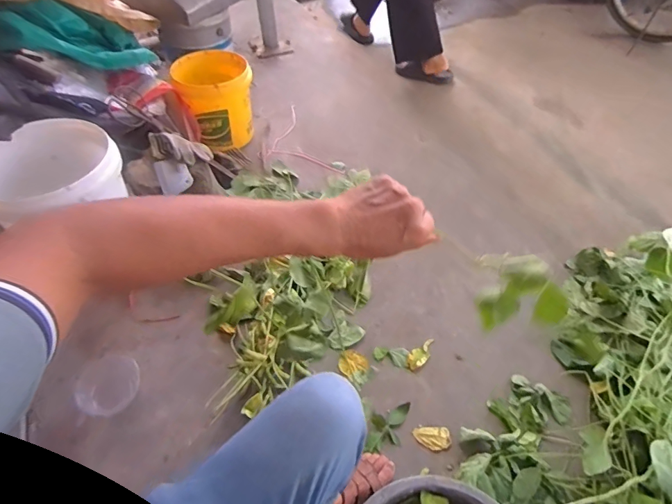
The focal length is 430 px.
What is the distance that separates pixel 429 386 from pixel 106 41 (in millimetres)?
1549

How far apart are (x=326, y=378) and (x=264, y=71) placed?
181.1 centimetres

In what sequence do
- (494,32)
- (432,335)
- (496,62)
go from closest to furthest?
(432,335) < (496,62) < (494,32)

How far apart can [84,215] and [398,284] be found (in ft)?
3.097

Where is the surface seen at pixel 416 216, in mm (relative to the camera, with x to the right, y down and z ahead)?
(79, -34, 425)

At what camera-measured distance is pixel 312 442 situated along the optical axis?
0.485m

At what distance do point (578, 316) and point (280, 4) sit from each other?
2.346 m

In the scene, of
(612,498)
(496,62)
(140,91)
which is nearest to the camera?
(612,498)

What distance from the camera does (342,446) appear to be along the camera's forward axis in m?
0.495

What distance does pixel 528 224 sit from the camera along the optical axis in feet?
4.674

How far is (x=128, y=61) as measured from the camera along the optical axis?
1.454m

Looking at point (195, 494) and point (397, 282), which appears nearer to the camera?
point (195, 494)

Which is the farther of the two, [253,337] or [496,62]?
[496,62]

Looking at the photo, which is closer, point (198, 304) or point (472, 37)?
point (198, 304)

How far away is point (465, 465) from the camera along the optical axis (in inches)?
35.73

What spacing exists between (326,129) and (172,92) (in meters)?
0.582

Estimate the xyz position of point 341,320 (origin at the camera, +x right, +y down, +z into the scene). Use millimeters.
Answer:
(16, 180, 1138)

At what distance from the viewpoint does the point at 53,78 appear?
1308mm

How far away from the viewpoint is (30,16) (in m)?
1.384

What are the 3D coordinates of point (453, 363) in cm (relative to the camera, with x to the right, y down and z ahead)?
(29.3, 27.7, 107.8)

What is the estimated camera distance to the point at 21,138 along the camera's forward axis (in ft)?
3.473

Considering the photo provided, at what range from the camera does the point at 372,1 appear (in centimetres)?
216.6

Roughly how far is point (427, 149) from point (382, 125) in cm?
22.5
